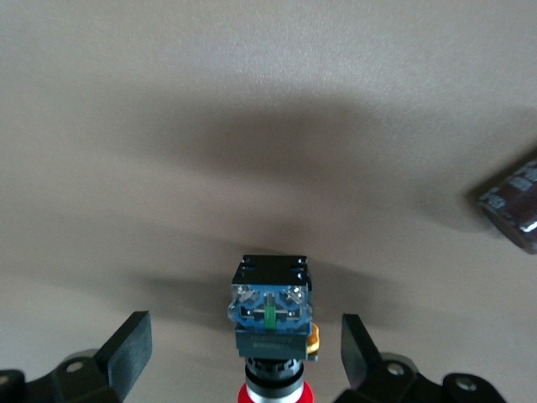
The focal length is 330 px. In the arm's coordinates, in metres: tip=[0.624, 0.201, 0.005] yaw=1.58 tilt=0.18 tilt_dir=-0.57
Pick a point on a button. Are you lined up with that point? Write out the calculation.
Button: pixel (270, 315)
Spot straight below the gripper: (249, 321)
Offset right in the picture ≈ 0.013 m
Offset up in the picture ≈ 0.019 m
Picture right, in the arm's axes = (cos(yaw), sin(yaw)) = (cos(1.58), sin(1.58)) = (-0.009, 1.000)
Picture up, in the arm's axes = (-sin(yaw), cos(yaw)) = (-1.000, -0.009)
Move = offset right × picture right + offset up × picture up = 0.013 × (-0.009, 1.000) + 0.019 × (-1.000, -0.009) = (-0.019, 0.013) m
Target = tip + move = (0.624, 0.201) + (-0.019, 0.013) = (0.605, 0.214) m
Distance to move = √((-0.019)² + 0.013²) = 0.023 m
Lined up (within 0.02 m)? 0.023 ≥ 0.02, so no
